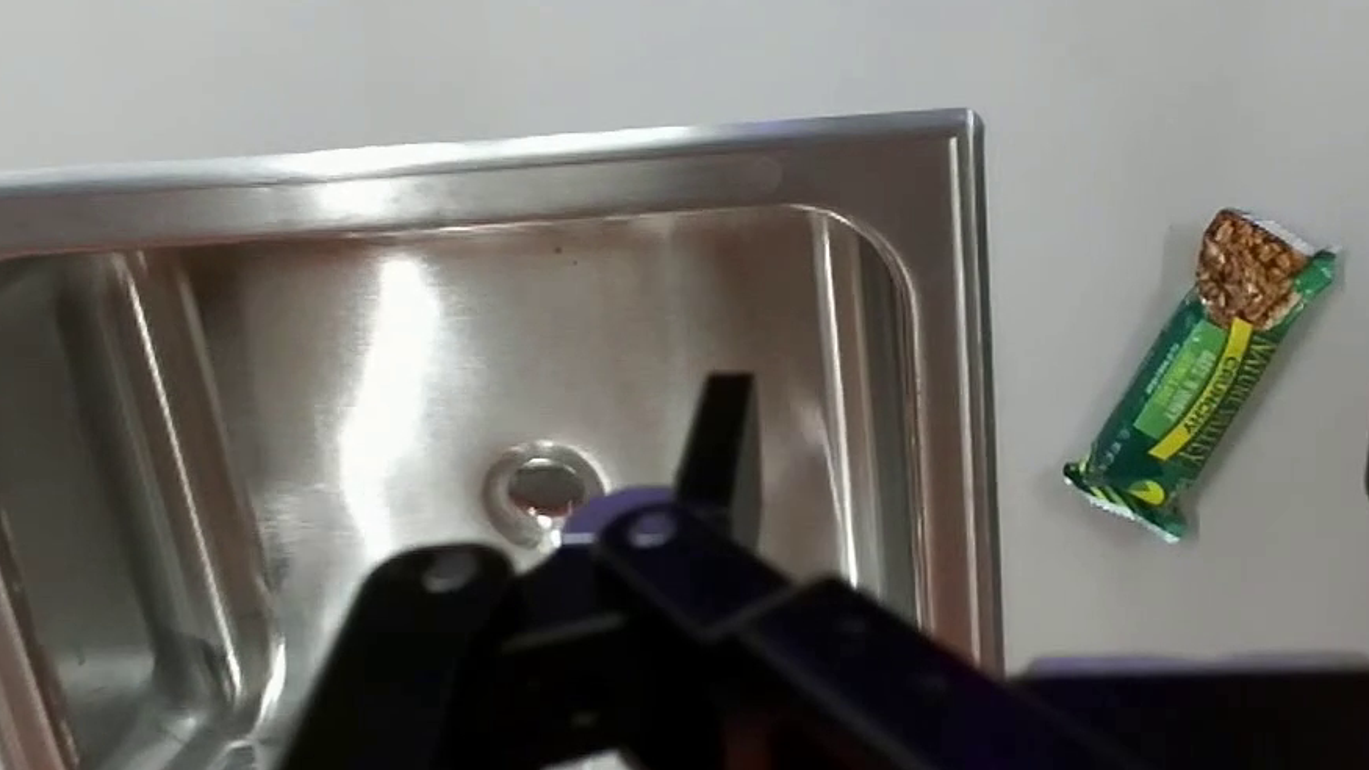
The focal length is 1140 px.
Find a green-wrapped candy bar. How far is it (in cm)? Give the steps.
Location: (1199, 379)
Edges: (1117, 513), (1284, 230)
Size in pixels = sqrt((1284 - 1117)^2 + (513 - 230)^2) = 329 px
True size ≈ 13.4 cm
Depth = focal length * true size / size in pixels = 1140 * 13.4 / 329 = 46.4 cm
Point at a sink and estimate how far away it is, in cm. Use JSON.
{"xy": [958, 388], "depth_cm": 48.0}
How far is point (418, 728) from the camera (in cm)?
8.6
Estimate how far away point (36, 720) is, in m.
0.543
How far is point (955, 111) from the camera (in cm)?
44.7
